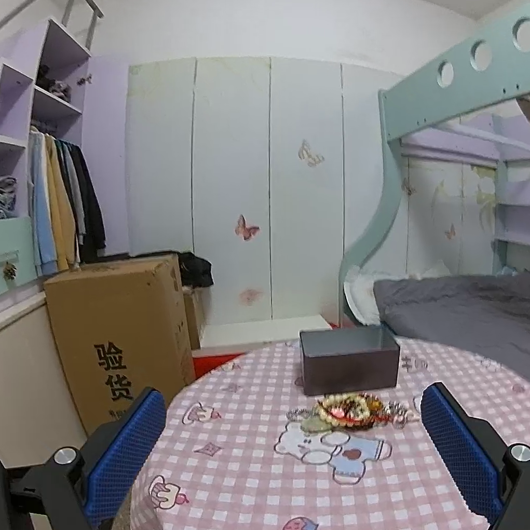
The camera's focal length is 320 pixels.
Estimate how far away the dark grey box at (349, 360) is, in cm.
46.0
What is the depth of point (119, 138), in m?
1.288
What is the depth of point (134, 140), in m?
1.353
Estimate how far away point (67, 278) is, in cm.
85.1
